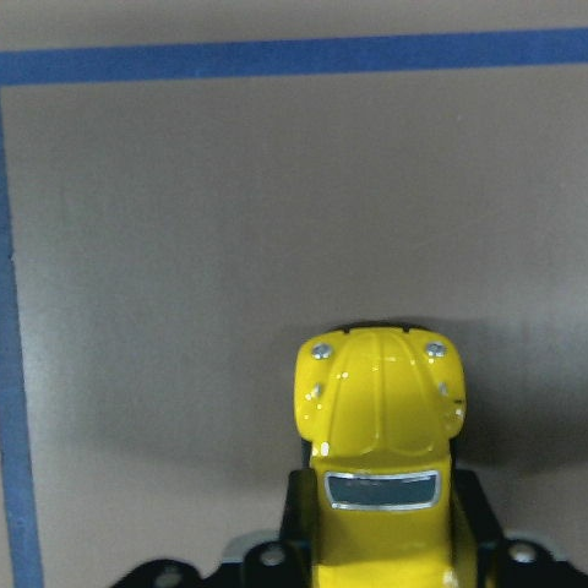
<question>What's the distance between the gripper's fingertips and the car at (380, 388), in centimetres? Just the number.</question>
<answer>4</answer>
